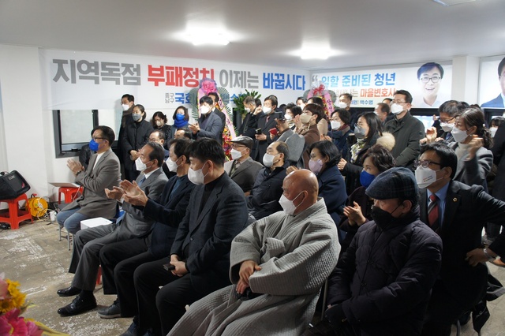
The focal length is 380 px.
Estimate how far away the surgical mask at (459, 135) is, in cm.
262.0
